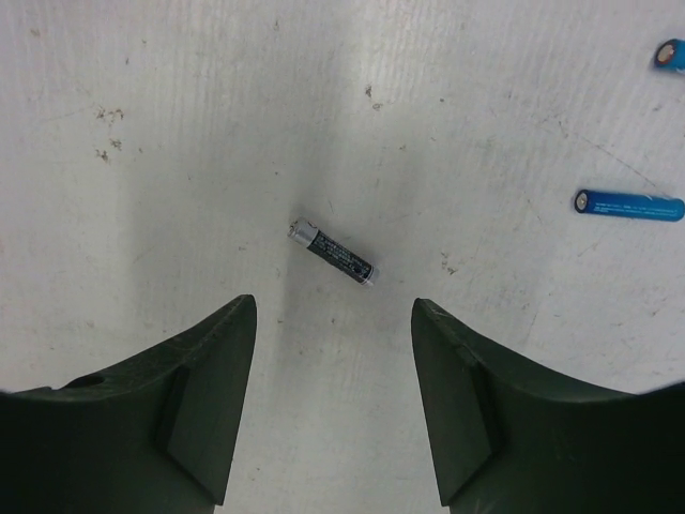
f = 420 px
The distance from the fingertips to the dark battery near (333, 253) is 3.6 cm.
